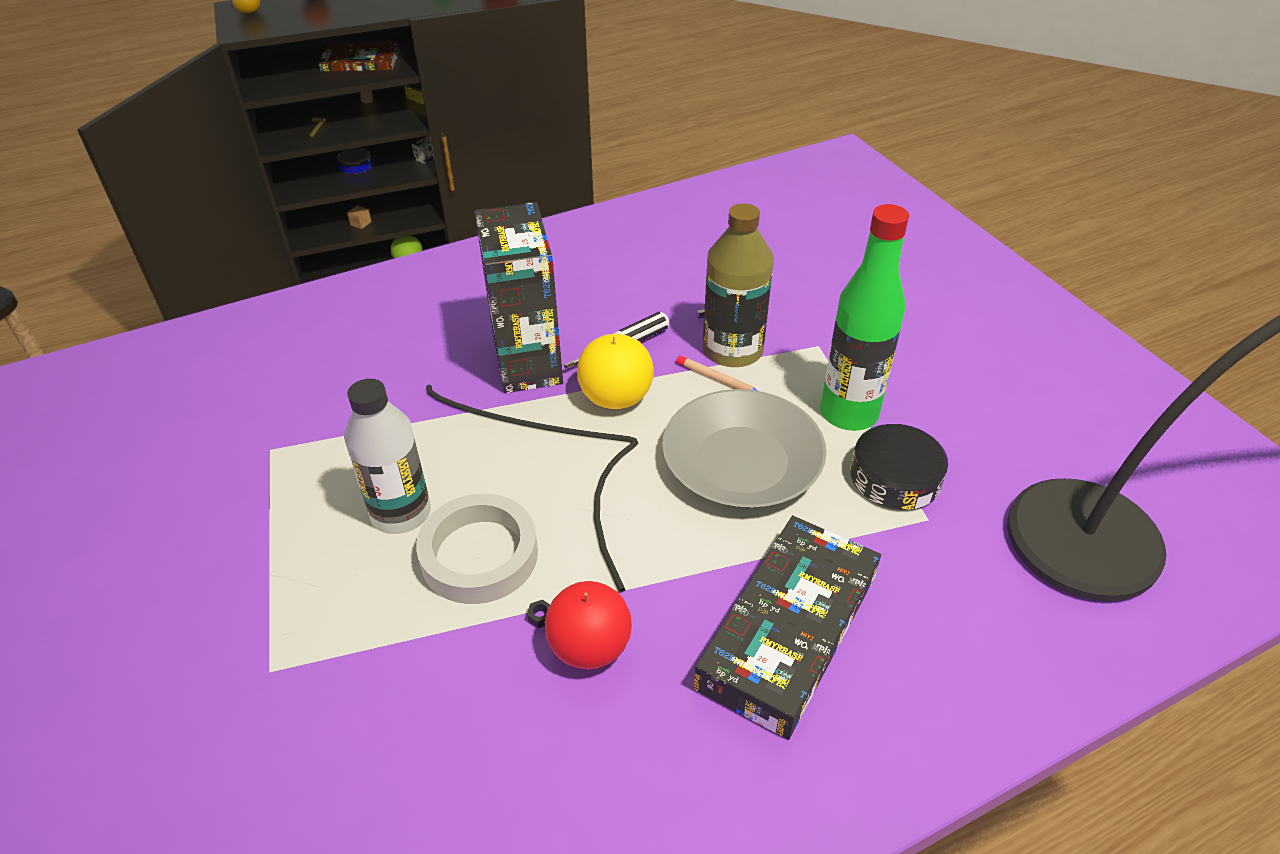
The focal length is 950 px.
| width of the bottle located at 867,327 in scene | 5.8 cm |
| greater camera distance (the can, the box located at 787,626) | the can |
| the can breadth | 8.3 cm |
